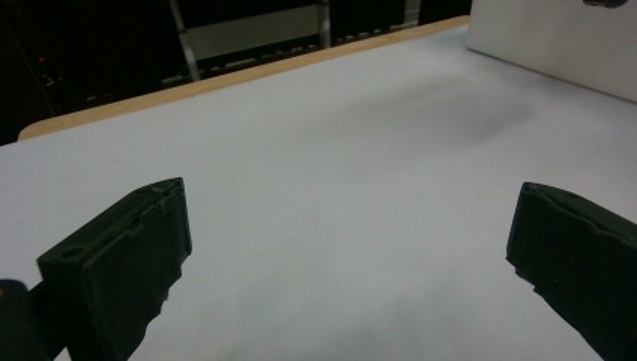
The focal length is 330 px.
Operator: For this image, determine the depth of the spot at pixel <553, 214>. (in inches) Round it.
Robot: 3
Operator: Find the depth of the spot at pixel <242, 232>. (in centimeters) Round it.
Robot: 22
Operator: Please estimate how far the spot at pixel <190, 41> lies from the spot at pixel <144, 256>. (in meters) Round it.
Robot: 1.72
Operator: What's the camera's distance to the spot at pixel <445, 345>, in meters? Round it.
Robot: 0.16
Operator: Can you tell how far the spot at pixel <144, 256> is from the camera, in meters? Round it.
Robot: 0.07
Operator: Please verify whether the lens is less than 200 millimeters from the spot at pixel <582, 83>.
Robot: No
